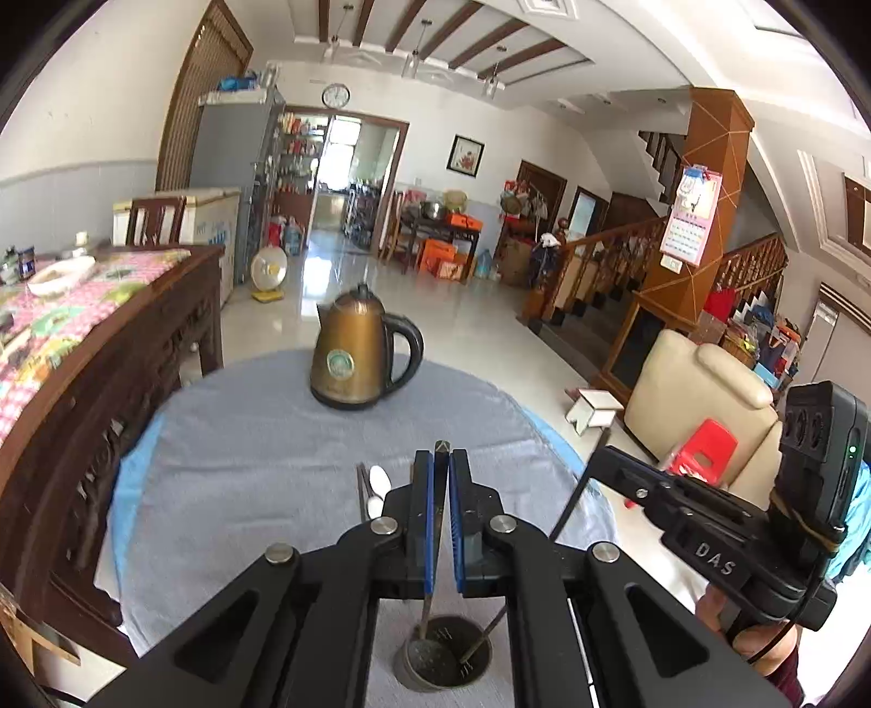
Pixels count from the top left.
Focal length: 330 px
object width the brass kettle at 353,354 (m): 0.207
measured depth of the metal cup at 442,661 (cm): 23.6
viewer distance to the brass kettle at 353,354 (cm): 59.3
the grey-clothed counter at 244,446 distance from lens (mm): 483
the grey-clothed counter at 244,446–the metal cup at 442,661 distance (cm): 43.9
